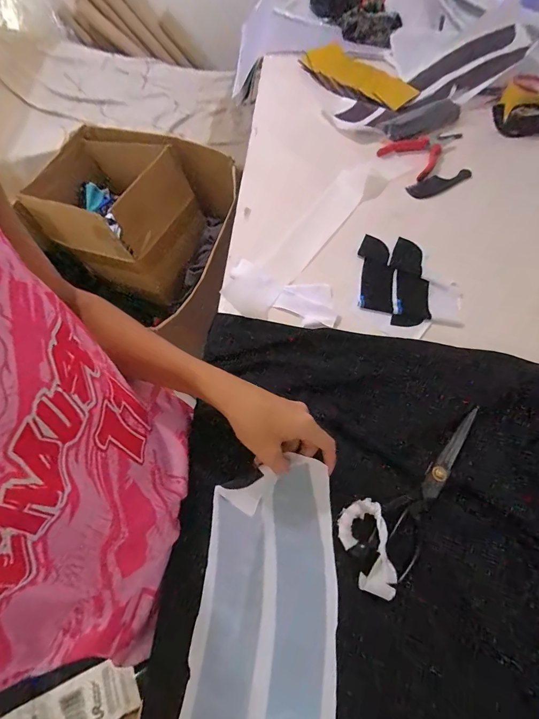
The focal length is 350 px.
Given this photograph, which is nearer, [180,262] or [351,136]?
[351,136]

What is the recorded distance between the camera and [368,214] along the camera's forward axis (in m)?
0.623

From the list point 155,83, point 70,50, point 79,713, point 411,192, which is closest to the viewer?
point 411,192

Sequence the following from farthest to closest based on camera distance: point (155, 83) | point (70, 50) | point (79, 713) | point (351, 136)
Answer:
point (70, 50) → point (155, 83) → point (79, 713) → point (351, 136)

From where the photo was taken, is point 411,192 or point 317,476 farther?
point 411,192

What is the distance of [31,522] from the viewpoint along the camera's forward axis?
0.656ft

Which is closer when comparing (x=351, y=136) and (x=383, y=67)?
(x=351, y=136)

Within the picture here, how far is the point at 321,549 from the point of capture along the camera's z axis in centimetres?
37.0

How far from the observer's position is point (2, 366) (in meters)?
0.186

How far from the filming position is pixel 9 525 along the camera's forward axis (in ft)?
0.616

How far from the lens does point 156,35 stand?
1.703 meters

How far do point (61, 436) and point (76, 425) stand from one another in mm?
14

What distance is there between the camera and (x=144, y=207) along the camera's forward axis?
3.398 feet

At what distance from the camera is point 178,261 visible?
105.0 cm

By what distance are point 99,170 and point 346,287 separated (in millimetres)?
945

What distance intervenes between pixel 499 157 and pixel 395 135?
0.277 metres

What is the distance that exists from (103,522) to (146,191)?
3.296 ft

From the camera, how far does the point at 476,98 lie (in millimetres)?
808

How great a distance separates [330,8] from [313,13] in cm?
6.4

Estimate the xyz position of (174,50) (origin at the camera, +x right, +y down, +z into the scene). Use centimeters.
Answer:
(-46.8, -152.4, 171.1)

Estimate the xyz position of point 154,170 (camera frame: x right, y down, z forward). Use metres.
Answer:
(-0.328, -0.536, 0.987)

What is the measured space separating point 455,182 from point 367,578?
0.697 m

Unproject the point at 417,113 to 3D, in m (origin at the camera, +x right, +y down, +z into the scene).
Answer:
(0.314, -0.522, 0.738)
